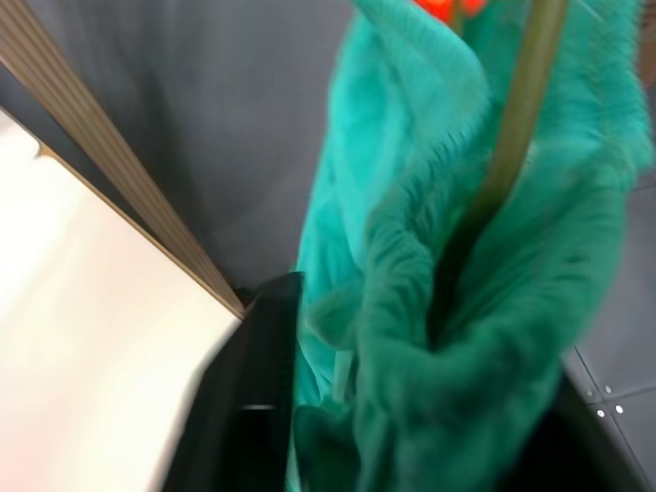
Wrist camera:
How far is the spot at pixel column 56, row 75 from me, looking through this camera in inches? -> 16.8 inches.
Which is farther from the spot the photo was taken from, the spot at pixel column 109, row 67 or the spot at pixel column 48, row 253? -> The spot at pixel column 109, row 67.
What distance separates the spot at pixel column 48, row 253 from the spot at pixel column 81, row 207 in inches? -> 1.8 inches.
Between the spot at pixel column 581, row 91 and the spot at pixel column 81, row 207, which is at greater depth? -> The spot at pixel column 81, row 207.
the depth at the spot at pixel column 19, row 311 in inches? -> 11.3 inches.
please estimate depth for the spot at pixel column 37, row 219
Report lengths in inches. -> 12.9 inches.
